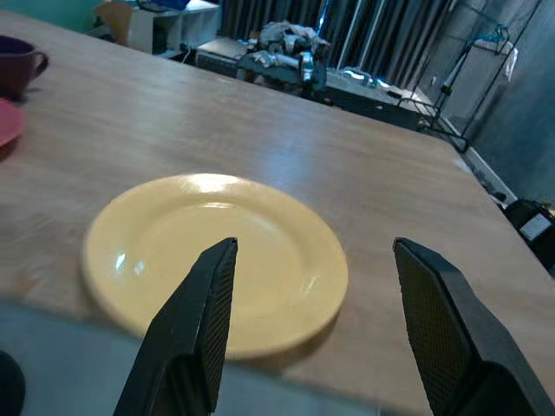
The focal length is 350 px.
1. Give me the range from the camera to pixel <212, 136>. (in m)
roughly 0.478 meters
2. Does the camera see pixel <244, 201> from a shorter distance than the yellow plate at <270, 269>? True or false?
false
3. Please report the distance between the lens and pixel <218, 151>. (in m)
roughly 0.446 meters
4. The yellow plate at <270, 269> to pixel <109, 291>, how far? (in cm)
roughly 11.6 centimeters
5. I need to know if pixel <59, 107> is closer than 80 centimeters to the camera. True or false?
true
